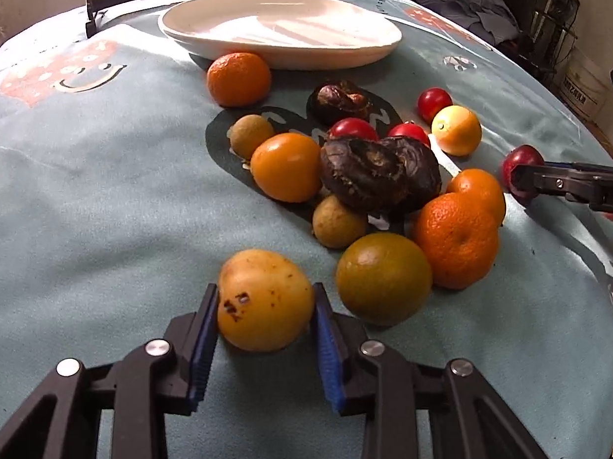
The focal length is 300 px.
Query: Pick the nearer of the yellow speckled fruit and the white oval plate.
Result: The yellow speckled fruit.
Query: What's the z-distance of the light blue tablecloth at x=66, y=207 from the camera?
Result: Approximately 15.3 cm.
Query: Check whether the width of the yellow speckled fruit is under 2 cm.
Result: No.
